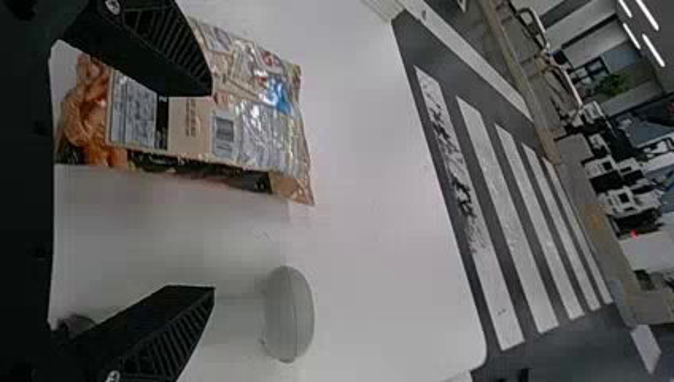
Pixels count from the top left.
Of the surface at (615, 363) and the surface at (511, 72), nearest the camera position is the surface at (615, 363).
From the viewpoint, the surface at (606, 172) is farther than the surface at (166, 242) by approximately 7.34m.
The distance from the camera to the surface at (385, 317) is 0.40m.
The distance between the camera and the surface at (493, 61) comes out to 5.73m.
